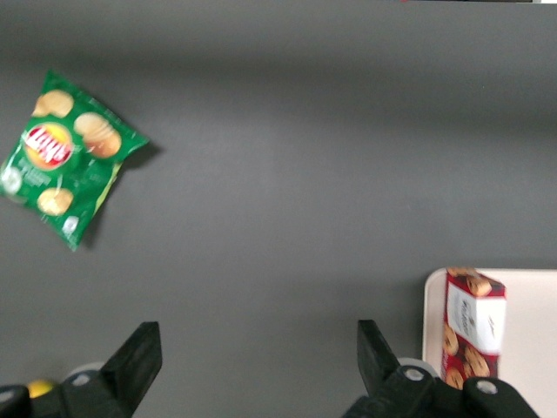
The red cookie box seen at (x=474, y=326), relative to the gripper: left side or right side? -> right
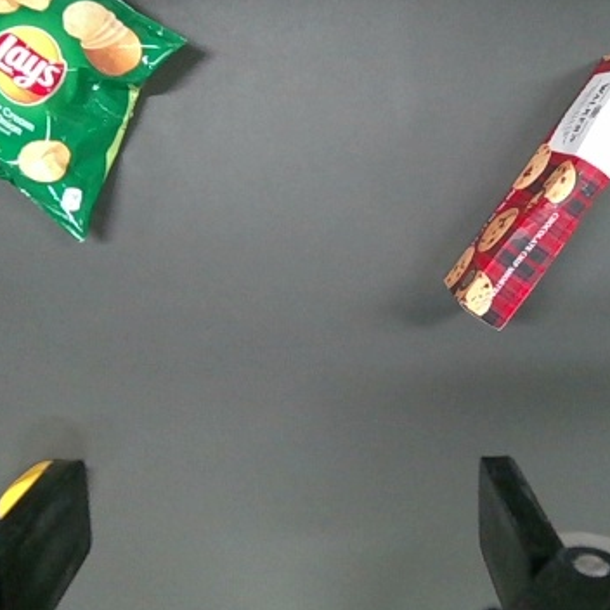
The red cookie box seen at (x=562, y=189), relative to the gripper: left side or right side? -> right
